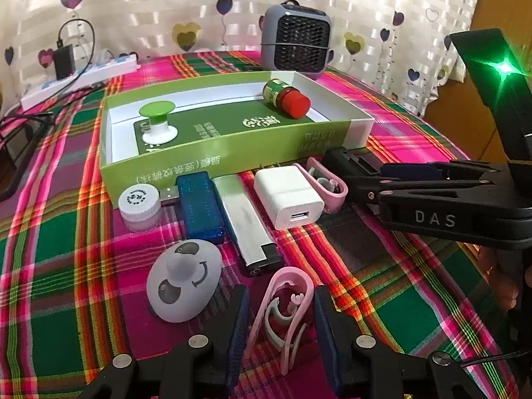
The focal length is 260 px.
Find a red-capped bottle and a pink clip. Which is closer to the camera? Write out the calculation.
Red-capped bottle: at (289, 98), depth ≈ 24.5 cm
Pink clip: at (289, 275), depth ≈ 12.0 cm
Comparison: 12.0 < 24.5
Closer to the camera: pink clip
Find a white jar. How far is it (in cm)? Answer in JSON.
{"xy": [139, 207], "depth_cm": 13.2}
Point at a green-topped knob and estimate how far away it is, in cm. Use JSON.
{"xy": [156, 121], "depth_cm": 18.9}
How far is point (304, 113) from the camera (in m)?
0.260
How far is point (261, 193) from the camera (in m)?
0.162
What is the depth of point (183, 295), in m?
0.102
